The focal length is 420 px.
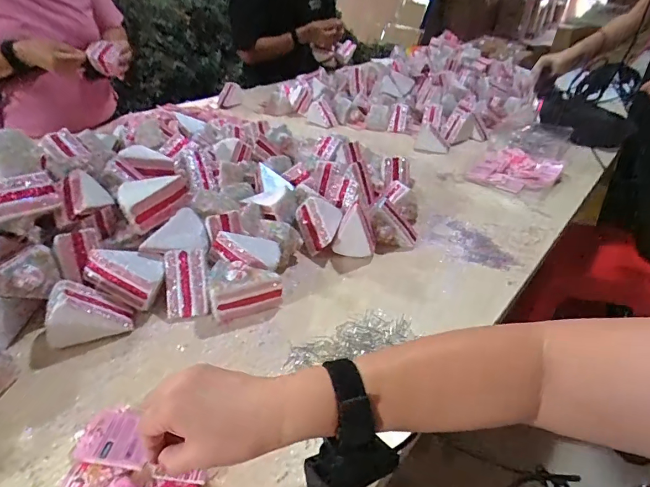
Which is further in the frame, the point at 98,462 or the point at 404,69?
the point at 404,69

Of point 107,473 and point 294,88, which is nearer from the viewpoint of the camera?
point 107,473

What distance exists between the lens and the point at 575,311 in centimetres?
120.0

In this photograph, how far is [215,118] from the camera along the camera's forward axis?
1059 millimetres

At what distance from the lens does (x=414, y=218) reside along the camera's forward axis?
29.41 inches

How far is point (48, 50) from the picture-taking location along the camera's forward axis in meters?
0.870

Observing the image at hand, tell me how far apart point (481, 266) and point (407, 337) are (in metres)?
0.211

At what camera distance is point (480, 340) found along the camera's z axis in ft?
1.082

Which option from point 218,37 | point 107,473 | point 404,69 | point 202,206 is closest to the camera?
point 107,473

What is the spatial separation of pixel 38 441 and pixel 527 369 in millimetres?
421

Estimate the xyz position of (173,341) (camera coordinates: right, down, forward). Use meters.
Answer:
(-0.178, 0.115, 0.499)

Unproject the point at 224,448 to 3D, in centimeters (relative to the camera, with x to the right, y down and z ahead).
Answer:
(-7.0, 14.3, 29.6)

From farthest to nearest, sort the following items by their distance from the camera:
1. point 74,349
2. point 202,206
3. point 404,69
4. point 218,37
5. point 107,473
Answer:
point 218,37 > point 404,69 > point 202,206 > point 74,349 > point 107,473

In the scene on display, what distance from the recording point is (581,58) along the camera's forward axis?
1220 mm

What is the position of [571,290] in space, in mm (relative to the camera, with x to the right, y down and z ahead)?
(685, 130, 1178)

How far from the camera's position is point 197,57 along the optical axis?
8.481 feet

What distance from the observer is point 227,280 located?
1.698ft

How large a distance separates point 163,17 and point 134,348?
8.297ft

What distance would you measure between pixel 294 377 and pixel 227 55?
104.70 inches

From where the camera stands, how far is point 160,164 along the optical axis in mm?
674

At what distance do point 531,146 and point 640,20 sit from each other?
60.2 cm

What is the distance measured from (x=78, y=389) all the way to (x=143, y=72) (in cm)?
247.4

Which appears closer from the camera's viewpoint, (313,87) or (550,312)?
(550,312)
